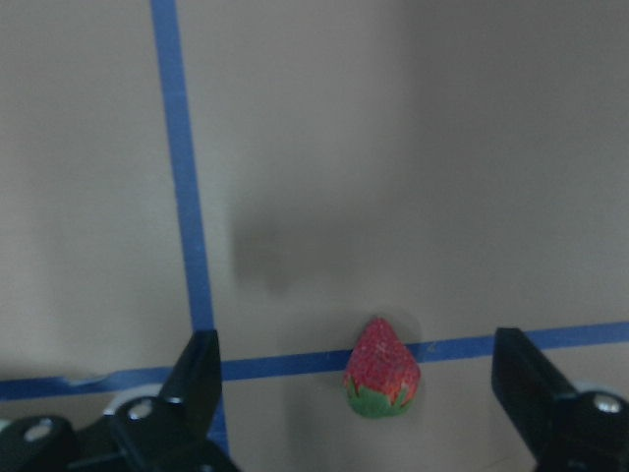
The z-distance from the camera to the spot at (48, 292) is 19.4 cm.
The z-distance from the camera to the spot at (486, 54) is 18.3 cm.
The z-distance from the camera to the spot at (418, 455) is 21.7 cm.
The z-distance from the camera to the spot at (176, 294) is 19.7 cm.
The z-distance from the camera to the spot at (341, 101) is 18.4 cm.
